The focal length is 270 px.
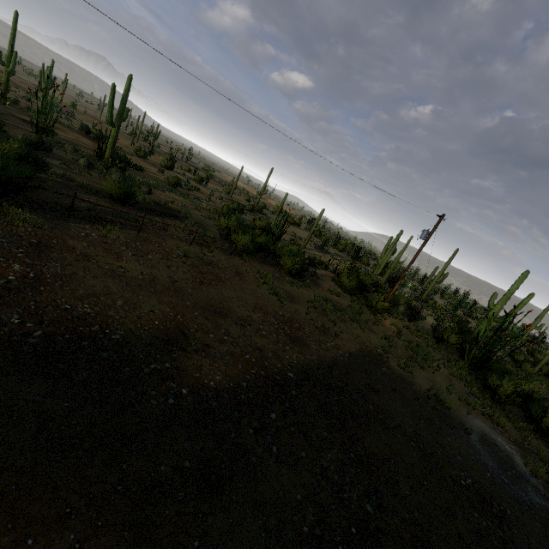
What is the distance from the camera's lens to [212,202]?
38.1m

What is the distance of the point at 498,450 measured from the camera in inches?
406

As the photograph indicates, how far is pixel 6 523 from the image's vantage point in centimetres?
284

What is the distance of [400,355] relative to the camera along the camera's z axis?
14.8 meters

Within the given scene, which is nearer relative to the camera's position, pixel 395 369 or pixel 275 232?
pixel 395 369

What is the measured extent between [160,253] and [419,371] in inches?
539

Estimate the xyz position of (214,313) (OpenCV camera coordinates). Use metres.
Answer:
(-1.96, 1.29, 9.05)

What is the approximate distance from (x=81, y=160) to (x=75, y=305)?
2024 cm

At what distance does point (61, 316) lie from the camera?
571 centimetres

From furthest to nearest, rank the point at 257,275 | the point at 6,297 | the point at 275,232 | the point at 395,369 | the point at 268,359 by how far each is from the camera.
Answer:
the point at 275,232 > the point at 257,275 > the point at 395,369 > the point at 268,359 > the point at 6,297

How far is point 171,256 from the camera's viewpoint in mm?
11703

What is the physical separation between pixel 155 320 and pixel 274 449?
4216 mm

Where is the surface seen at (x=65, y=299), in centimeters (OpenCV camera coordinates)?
(-473, 57, 621)

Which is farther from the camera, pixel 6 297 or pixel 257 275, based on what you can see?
pixel 257 275

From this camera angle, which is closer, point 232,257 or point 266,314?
point 266,314

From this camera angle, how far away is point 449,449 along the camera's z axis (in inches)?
339

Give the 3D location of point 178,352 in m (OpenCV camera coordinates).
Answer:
(-2.26, 1.83, 6.48)

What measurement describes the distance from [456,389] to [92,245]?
1772cm

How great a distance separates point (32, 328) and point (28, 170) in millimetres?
7355

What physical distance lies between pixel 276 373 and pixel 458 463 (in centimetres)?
606

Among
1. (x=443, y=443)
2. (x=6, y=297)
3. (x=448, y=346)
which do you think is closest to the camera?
(x=6, y=297)

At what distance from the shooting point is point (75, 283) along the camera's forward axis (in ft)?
22.9

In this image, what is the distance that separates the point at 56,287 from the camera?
6473 mm
